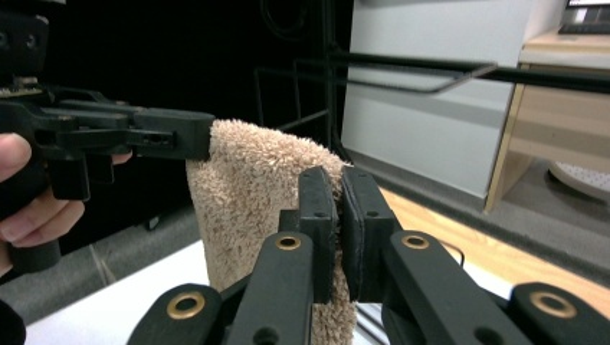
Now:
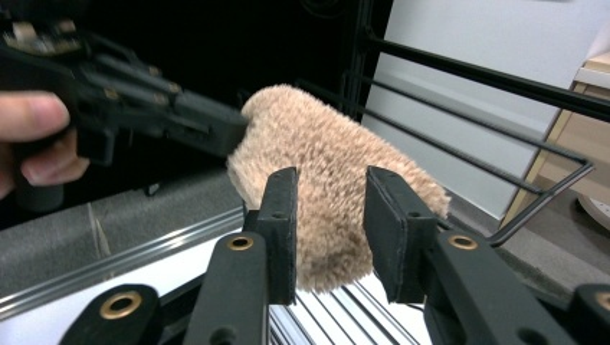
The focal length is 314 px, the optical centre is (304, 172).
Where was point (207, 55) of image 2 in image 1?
[192, 87]
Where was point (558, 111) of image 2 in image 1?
[512, 89]
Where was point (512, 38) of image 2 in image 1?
[461, 34]
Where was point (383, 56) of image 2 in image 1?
[351, 70]
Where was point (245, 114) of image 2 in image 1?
moved
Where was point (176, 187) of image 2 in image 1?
[175, 219]
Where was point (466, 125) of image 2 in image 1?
[437, 117]
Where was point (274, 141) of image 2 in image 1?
moved
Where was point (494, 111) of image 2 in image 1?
[458, 100]
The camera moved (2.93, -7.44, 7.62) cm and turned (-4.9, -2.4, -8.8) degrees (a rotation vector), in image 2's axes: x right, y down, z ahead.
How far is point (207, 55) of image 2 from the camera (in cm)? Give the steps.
Match in image 1: (192, 87)
Lens distortion: small
Without the rotation = (192, 87) rotated by (4.9, 2.4, 8.8) degrees = (220, 43)
Shift in x = 220 − 207 = 13 px
Pixels from centre = 220 − 304 = -84 px
Depth = (focal length × move right − pixels from centre × move ahead) / shift = (314 × 2.93 − (-84) × 7.62) / 13 = (920.02 − (-640.08)) / 13 = 1560.1 / 13 = 120.0 cm
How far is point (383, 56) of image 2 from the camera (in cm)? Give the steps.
Match in image 1: (351, 70)
Lens distortion: small
Without the rotation = (351, 70) rotated by (4.9, 2.4, 8.8) degrees = (384, 48)
Shift in y = 48 − 56 = -8 px, too small to triangulate
Estimated depth ≈ 156.3 cm
